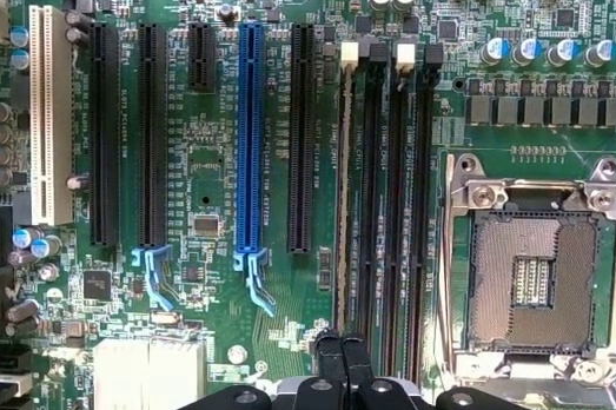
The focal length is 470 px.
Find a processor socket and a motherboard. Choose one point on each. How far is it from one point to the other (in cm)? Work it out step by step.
Processor socket: pixel (536, 277), depth ≈ 18.9 cm
Motherboard: pixel (219, 158), depth ≈ 19.4 cm
Gap in the image plane ≈ 14.0 cm
Depth gap = 19.4 − 18.9 = 0.5 cm
Straight-line distance = √(gap in the image plane² + depth gap²) = √(14.0² + 0.5²) = 14.0 cm
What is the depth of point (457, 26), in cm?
18.5
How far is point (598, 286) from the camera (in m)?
0.19
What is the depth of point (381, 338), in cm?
19.2
